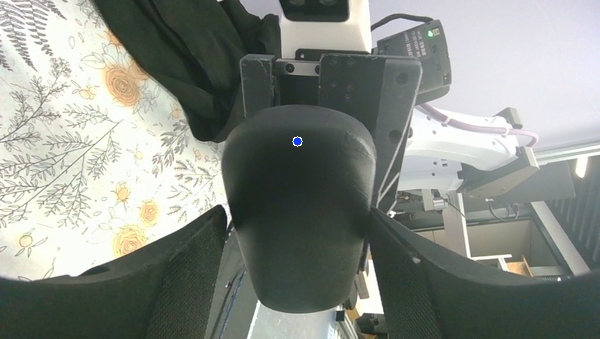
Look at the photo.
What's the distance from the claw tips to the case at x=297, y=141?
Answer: 5.2 centimetres
